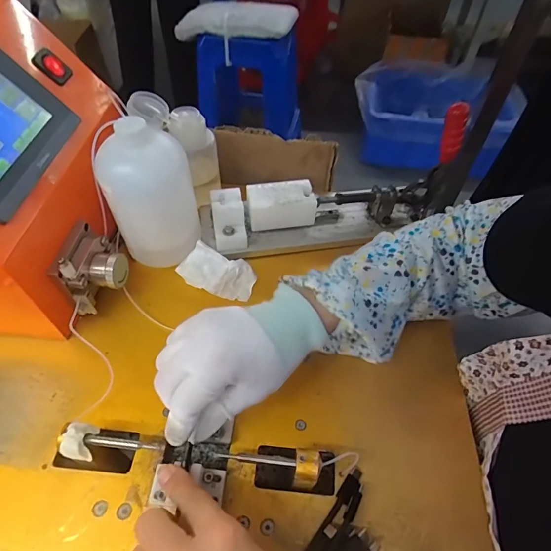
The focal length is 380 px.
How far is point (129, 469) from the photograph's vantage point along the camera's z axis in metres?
0.290

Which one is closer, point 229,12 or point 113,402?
point 113,402

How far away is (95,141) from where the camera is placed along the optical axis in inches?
12.59

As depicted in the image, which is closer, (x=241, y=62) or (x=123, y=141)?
(x=123, y=141)

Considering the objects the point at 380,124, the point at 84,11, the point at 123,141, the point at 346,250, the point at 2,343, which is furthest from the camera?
the point at 84,11

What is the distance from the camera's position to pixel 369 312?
292 mm

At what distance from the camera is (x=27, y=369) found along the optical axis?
1.101 ft

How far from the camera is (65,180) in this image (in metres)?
0.319

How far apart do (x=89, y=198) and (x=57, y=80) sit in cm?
11.6

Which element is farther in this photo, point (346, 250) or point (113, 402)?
point (346, 250)

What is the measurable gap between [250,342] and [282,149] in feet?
0.968

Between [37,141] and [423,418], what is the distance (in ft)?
1.293

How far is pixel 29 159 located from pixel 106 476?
0.254m

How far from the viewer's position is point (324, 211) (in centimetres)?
44.0

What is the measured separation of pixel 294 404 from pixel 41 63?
0.378m

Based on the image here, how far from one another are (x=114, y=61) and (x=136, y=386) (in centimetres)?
178.0

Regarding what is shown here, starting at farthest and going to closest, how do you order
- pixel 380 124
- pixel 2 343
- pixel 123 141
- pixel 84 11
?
pixel 84 11
pixel 380 124
pixel 2 343
pixel 123 141

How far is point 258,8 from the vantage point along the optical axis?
4.084 feet

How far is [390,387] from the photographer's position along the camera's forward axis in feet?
1.098

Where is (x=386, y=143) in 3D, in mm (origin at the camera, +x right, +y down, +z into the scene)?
(438, -522, 1506)

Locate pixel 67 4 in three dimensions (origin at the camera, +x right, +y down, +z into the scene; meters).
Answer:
(-0.920, -1.197, 1.685)

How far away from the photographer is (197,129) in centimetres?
41.5

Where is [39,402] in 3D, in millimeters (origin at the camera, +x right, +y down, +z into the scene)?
(-198, 106, 320)
